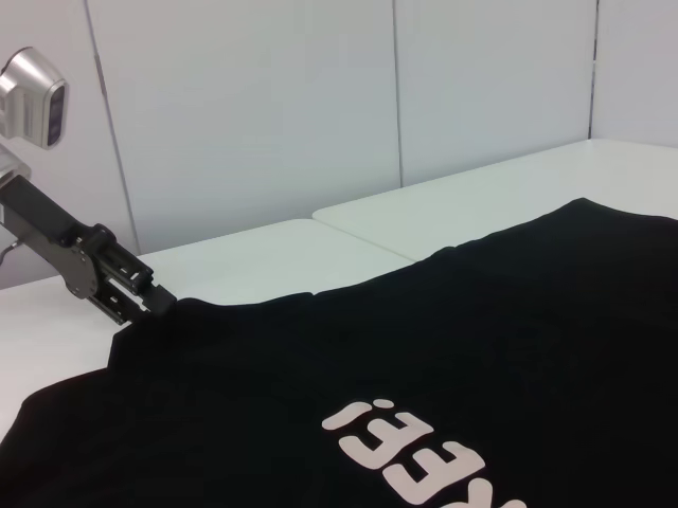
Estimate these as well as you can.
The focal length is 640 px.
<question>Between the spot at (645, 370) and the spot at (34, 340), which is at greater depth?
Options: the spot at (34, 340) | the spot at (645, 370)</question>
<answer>the spot at (34, 340)</answer>
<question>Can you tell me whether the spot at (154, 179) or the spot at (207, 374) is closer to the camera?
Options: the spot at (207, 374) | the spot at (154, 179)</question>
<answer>the spot at (207, 374)</answer>
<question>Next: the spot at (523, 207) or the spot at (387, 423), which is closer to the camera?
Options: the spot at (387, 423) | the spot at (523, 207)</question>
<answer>the spot at (387, 423)</answer>
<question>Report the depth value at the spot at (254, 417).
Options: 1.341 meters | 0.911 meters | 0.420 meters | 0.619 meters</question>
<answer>0.420 meters</answer>
